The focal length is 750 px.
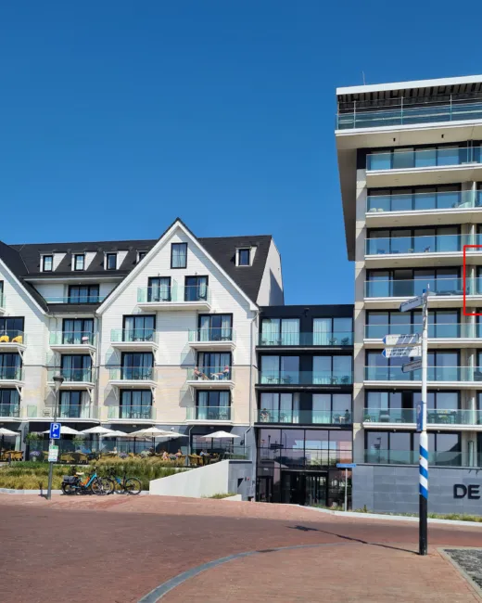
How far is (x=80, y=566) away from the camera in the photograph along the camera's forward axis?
13.0 metres

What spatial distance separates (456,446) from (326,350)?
9.32m

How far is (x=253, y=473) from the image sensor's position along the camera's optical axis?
43.8 meters

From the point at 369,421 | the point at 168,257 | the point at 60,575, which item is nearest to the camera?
the point at 60,575

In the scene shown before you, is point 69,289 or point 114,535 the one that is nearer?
point 114,535

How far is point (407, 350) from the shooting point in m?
17.8

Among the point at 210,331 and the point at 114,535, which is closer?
the point at 114,535

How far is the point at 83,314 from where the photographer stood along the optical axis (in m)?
48.6

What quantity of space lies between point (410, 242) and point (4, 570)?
32.6m

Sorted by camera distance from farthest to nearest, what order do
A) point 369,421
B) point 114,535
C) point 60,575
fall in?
point 369,421
point 114,535
point 60,575

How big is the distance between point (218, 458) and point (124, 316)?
1231 cm

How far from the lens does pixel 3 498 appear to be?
26.9 m

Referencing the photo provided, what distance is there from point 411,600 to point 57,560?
6.28m

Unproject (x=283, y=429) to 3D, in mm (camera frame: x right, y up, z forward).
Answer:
(2522, -7676, 44969)

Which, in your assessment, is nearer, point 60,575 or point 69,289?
point 60,575

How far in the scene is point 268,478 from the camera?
148 ft

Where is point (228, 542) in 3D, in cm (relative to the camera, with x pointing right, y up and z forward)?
(-29, -551, 1723)

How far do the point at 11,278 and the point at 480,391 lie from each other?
30.2 m

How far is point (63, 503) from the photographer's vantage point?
85.1ft

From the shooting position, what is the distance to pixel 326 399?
44438 mm

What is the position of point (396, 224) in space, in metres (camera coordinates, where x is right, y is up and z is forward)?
(8.73, 4.35, 42.31)

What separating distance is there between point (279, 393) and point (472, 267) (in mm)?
13432

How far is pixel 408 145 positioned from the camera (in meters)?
42.1
